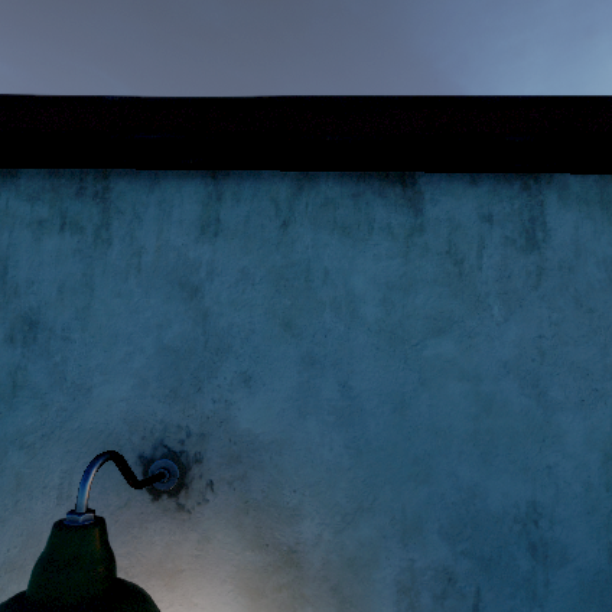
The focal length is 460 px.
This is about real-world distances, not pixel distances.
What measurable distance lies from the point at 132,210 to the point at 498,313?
4.90 feet

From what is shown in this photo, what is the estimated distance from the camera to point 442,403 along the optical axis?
1.63 meters

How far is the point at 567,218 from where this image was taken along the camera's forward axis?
1.69 meters

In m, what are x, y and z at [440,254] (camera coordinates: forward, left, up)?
(1.73, -0.52, 0.19)

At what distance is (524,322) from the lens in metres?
1.64

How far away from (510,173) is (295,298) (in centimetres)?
95

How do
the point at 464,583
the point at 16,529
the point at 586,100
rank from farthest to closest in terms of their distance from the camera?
the point at 16,529 > the point at 586,100 > the point at 464,583

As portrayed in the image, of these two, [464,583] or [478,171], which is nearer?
[464,583]

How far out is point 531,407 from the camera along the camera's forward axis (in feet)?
5.21

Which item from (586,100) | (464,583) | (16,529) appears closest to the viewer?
(464,583)

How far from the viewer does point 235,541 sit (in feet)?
5.42

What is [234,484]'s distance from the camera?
1690mm

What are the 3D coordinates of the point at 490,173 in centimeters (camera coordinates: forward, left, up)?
(176, -71, 50)

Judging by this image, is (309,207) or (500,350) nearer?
(500,350)

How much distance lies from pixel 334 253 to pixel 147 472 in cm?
109

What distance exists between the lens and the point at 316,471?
5.43ft

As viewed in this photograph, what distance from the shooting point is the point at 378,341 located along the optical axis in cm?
170

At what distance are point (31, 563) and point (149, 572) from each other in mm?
458

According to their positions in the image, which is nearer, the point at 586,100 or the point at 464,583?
the point at 464,583

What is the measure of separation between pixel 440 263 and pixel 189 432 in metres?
1.14

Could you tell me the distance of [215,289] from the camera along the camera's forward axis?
6.00 feet

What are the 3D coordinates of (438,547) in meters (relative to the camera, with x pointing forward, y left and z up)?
(1.55, -0.47, -0.85)

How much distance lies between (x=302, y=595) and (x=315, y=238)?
4.28 ft
